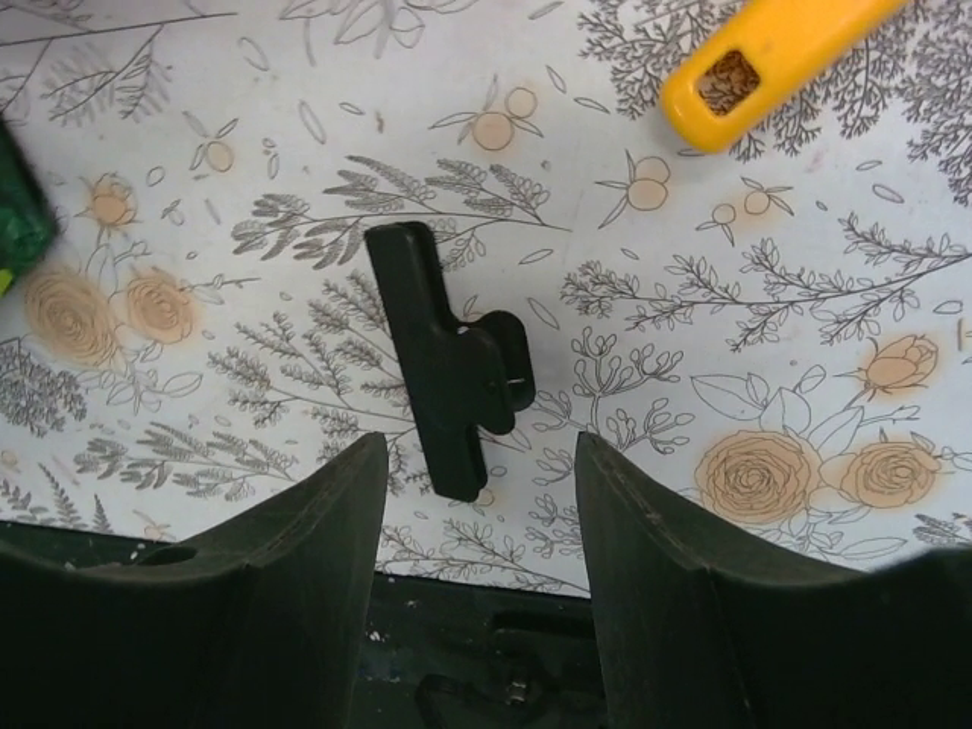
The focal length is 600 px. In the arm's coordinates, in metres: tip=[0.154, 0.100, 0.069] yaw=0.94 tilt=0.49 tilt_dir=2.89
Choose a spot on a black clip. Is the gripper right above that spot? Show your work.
Black clip: at (467, 371)
Going straight down, the gripper lands at: (506, 385)
Error right in the picture ≈ -0.013 m
Error up in the picture ≈ 0.003 m
Picture right, in the arm's axes = (cos(yaw), sin(yaw)) = (cos(0.94), sin(0.94)) = (0.590, 0.808)
Picture up, in the arm's axes = (-sin(yaw), cos(yaw)) = (-0.808, 0.590)
Move = error right × picture right + error up × picture up = -0.013 × (0.590, 0.808) + 0.003 × (-0.808, 0.590) = (-0.010, -0.009) m
New position = tip + move = (0.154, 0.100) + (-0.010, -0.009) = (0.144, 0.091) m
Length of the move = √((-0.010)² + (-0.009)²) = 0.013 m
Lined up (within 0.02 m)? 0.013 < 0.02, so yes
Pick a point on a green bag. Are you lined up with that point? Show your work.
Green bag: at (28, 227)
Going straight down, the gripper lands at: (506, 385)
Error right in the picture ≈ -0.164 m
Error up in the picture ≈ 0.042 m
Picture right, in the arm's axes = (cos(yaw), sin(yaw)) = (cos(0.94), sin(0.94)) = (0.590, 0.808)
Picture up, in the arm's axes = (-sin(yaw), cos(yaw)) = (-0.808, 0.590)
Move = error right × picture right + error up × picture up = -0.164 × (0.590, 0.808) + 0.042 × (-0.808, 0.590) = (-0.131, -0.108) m
New position = tip + move = (0.154, 0.100) + (-0.131, -0.108) = (0.023, -0.008) m
Length of the move = √((-0.131)² + (-0.108)²) = 0.170 m
Lined up (within 0.02 m)? 0.170 ≥ 0.02, so no
